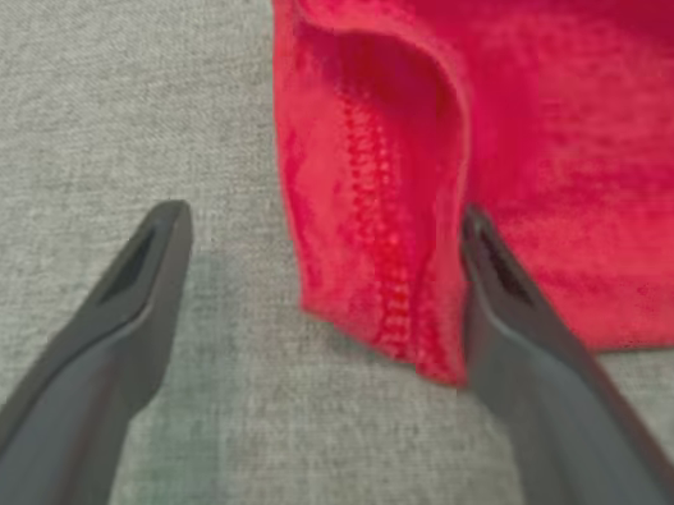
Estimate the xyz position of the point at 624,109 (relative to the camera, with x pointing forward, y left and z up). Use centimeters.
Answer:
(9.9, -4.5, 2.3)

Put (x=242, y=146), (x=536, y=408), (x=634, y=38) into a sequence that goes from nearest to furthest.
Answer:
(x=536, y=408) < (x=634, y=38) < (x=242, y=146)

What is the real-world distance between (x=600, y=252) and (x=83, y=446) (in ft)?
0.254

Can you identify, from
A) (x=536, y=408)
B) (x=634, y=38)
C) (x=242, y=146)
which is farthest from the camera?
(x=242, y=146)

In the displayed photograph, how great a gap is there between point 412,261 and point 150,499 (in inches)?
2.09

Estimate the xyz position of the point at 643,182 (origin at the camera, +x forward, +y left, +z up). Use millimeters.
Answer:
(100, -48, 11)

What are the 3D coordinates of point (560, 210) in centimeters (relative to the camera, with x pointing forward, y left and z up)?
(10.1, -3.5, 0.7)

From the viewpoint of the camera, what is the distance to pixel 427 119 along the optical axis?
0.333ft

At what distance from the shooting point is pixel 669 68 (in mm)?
98

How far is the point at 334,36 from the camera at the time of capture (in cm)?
10.3

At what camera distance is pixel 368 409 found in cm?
9.5

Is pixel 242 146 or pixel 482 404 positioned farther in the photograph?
pixel 242 146

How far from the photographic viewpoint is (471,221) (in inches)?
3.84

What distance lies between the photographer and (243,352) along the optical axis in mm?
101

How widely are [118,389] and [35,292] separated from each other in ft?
0.153

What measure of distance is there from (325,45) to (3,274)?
0.074 meters

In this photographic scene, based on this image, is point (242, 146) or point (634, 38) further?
point (242, 146)

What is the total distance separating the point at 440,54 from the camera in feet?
0.319

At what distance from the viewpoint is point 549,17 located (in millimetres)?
99

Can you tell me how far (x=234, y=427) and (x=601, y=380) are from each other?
52 mm

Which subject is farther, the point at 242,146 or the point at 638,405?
the point at 242,146

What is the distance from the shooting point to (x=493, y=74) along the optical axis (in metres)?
0.101
